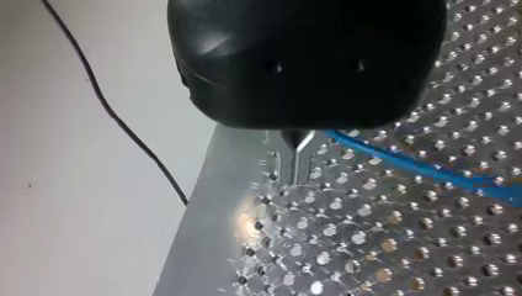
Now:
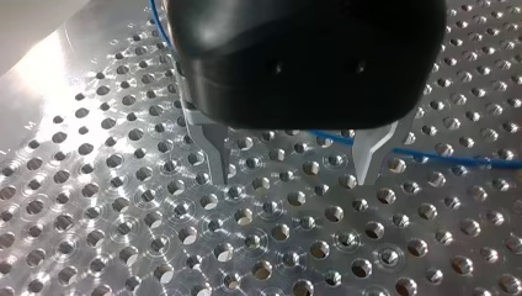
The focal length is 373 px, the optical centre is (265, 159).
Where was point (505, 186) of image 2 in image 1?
out of view
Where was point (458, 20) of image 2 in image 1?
out of view
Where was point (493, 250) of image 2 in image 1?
out of view
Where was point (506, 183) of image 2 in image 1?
out of view
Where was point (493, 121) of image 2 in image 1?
out of view
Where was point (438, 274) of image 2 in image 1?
out of view
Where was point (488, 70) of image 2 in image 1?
out of view
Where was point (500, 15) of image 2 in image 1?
out of view
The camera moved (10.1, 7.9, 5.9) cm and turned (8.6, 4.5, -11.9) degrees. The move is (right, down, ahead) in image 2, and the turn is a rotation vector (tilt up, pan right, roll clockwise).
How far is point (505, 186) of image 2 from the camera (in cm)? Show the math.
In image 1: out of view, so can't triangulate
Depth: about 18.9 cm
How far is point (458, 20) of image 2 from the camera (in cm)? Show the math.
In image 1: out of view, so can't triangulate
Depth: about 25.9 cm
